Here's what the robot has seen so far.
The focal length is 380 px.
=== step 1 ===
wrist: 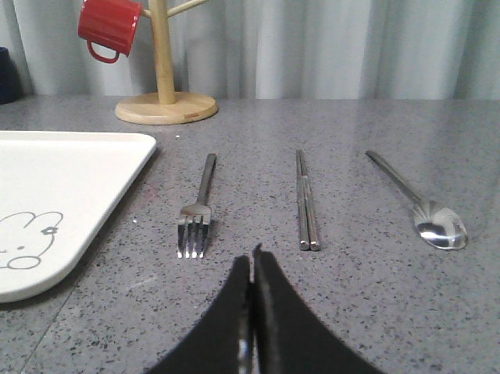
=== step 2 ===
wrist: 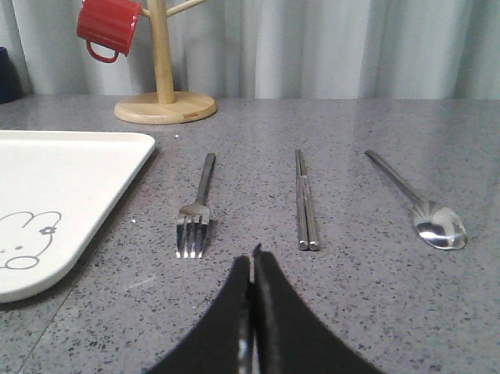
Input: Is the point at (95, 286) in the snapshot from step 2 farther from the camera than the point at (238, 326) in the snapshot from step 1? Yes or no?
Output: yes
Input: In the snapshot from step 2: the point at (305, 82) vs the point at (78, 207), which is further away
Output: the point at (305, 82)
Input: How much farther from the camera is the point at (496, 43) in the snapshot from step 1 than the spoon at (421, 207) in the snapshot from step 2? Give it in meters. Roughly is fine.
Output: 0.30m
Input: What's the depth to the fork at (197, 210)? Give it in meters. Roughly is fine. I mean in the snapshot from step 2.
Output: around 0.30m
